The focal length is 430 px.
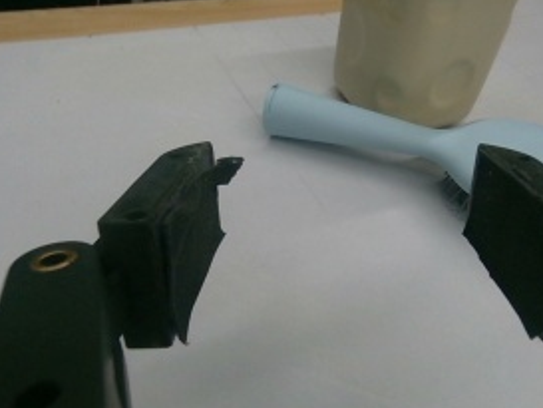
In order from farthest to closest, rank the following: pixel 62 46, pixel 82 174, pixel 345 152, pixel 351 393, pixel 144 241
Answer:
pixel 62 46 → pixel 345 152 → pixel 82 174 → pixel 351 393 → pixel 144 241

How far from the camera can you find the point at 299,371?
16.7 centimetres

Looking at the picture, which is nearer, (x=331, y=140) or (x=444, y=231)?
(x=444, y=231)

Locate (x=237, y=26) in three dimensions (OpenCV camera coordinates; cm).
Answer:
(-2.7, -14.9, 36.9)

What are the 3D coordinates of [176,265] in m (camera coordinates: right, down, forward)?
(-0.018, 0.012, 0.084)

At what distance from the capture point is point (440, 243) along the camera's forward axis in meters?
0.21

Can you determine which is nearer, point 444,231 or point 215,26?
point 444,231

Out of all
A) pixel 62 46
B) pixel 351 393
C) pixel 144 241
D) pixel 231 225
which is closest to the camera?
pixel 144 241

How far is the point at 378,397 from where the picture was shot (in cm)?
16.0

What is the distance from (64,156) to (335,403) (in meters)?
0.19

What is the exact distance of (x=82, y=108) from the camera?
0.28 meters

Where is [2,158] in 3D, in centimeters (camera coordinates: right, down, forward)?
(-13.9, -2.4, 24.3)

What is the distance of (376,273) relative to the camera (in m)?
0.20

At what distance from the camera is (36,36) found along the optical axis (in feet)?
1.22

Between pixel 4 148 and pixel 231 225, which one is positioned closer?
pixel 231 225

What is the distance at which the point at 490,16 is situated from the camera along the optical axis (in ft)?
0.72

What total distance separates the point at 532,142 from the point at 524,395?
0.13 metres

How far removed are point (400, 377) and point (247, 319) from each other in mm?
66

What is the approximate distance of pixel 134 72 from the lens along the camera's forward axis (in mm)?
309

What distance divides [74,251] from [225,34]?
1.033 ft

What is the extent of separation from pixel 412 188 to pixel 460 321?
85 mm

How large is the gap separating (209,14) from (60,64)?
16.7cm

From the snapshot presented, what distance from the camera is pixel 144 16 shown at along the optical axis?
0.41 m
